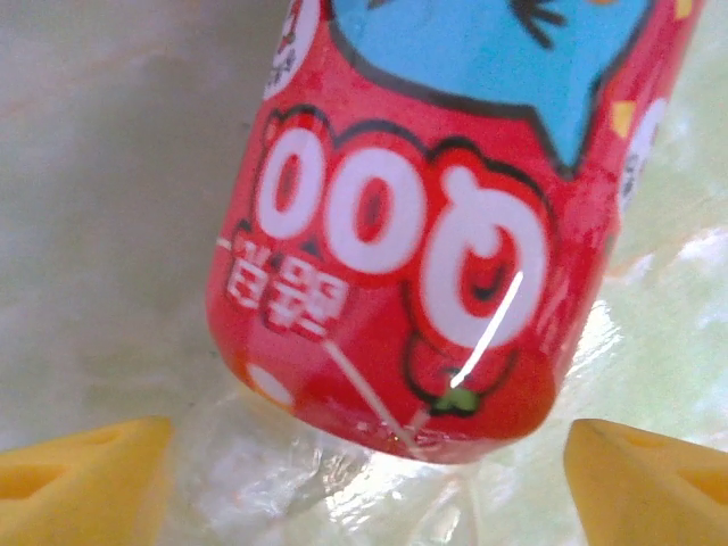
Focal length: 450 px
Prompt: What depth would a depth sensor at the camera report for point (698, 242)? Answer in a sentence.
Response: As far as I can tell, point (698, 242) is 0.129 m from the camera.

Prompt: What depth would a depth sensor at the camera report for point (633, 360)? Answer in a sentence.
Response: As far as I can tell, point (633, 360) is 0.129 m from the camera.

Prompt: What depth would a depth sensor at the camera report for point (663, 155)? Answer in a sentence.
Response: As far as I can tell, point (663, 155) is 0.123 m from the camera.

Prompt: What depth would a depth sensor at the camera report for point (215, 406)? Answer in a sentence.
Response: As far as I can tell, point (215, 406) is 0.105 m from the camera.

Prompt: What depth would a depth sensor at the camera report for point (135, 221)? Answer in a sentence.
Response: As far as I can tell, point (135, 221) is 0.097 m from the camera.

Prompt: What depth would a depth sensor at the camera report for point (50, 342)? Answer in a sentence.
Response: As far as I can tell, point (50, 342) is 0.096 m from the camera.

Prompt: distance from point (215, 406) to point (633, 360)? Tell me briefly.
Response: The 3D distance between point (215, 406) and point (633, 360) comes to 0.116 m.

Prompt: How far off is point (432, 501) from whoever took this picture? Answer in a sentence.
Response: Relative to the camera, point (432, 501) sits at a depth of 0.121 m.

